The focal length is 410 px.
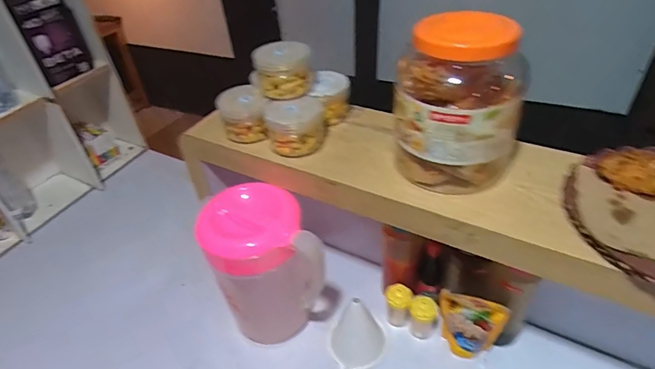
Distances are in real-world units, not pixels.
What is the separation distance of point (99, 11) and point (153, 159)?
5.224 ft

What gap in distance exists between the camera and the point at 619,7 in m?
1.59

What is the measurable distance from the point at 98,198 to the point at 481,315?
952 millimetres

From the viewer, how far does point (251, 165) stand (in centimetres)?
66.7

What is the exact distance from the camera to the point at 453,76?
1.574 feet

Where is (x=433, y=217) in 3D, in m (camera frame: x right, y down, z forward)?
(0.138, 0.042, 0.538)

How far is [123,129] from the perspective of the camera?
4.016 ft

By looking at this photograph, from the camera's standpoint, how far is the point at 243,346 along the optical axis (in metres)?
0.77

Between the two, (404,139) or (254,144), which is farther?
(254,144)

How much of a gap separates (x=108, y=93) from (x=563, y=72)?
5.872 feet

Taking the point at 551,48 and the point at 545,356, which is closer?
the point at 545,356

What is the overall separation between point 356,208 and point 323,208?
24.9 centimetres

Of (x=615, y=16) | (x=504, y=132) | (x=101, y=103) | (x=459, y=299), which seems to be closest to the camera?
(x=504, y=132)

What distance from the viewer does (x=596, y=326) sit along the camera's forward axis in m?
0.66

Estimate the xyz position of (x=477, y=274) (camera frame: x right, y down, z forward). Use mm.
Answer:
(231, 137, 635)

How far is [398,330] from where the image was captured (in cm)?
71.7

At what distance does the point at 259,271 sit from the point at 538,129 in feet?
5.20

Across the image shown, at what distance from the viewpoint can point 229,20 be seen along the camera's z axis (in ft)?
8.47

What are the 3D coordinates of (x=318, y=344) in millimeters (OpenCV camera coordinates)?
(-16, 276, 715)

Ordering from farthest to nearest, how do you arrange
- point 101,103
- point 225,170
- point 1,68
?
point 101,103
point 1,68
point 225,170

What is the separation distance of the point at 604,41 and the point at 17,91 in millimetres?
1994

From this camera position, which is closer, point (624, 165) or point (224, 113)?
point (624, 165)

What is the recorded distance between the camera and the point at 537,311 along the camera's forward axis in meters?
0.68
